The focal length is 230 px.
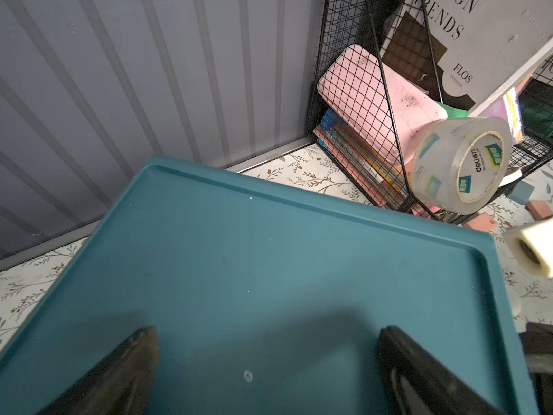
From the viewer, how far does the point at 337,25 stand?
36.8 centimetres

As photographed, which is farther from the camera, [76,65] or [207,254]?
[76,65]

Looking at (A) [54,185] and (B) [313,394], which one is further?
(A) [54,185]

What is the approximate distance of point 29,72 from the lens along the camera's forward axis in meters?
0.231

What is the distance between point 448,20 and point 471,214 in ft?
0.860

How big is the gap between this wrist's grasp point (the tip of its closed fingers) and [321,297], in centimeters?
3.1

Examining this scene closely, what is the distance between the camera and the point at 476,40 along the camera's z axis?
28.1cm

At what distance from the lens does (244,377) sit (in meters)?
0.089

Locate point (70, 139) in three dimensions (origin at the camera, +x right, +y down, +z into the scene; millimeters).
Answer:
(-277, -85, 295)

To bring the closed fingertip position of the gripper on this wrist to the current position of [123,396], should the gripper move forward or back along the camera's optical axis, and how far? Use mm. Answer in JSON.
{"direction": "back", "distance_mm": 20}

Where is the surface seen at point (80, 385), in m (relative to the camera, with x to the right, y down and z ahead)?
(-0.056, 0.048, 0.063)

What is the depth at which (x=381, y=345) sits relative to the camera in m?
0.096

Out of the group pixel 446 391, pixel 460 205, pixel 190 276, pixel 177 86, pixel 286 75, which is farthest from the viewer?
pixel 286 75

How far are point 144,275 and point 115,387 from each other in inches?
1.90

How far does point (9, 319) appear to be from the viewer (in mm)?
295

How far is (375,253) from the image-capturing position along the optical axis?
121 millimetres

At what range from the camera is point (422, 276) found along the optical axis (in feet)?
0.376

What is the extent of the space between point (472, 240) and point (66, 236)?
519 millimetres

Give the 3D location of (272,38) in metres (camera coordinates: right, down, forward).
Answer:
(-0.007, -0.232, 0.338)

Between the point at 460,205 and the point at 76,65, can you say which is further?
the point at 460,205

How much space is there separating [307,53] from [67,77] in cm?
33.5

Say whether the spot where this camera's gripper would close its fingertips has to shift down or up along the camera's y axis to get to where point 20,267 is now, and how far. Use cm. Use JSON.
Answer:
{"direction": "down", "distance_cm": 3.6}

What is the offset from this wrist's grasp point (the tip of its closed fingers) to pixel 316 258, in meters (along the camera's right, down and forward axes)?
(0.025, -0.026, 0.023)

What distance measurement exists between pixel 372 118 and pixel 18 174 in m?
0.500

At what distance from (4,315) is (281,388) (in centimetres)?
43.6

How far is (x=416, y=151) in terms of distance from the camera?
0.302 meters

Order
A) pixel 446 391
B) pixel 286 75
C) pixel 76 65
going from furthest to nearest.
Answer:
pixel 286 75, pixel 76 65, pixel 446 391
